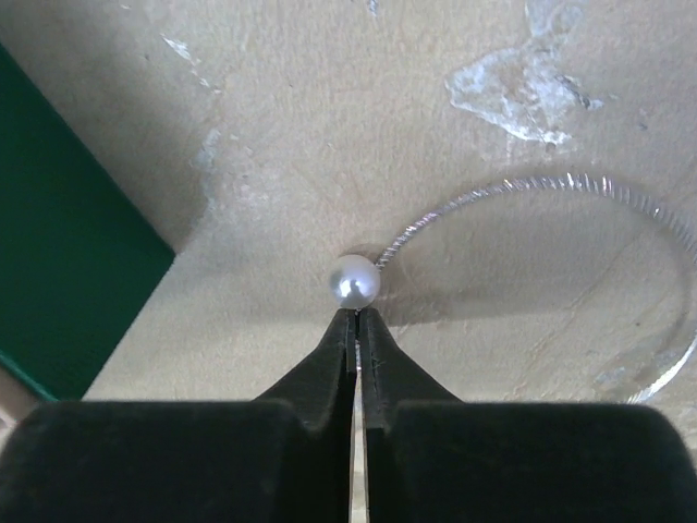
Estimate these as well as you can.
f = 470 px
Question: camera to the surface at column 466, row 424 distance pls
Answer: 3.2 centimetres

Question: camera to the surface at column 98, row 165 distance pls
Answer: 12.8 centimetres

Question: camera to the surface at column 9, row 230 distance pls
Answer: 9.7 centimetres

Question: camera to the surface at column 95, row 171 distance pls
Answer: 12.5 centimetres

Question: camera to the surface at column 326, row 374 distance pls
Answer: 9.1 centimetres

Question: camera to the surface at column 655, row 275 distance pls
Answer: 13.8 centimetres

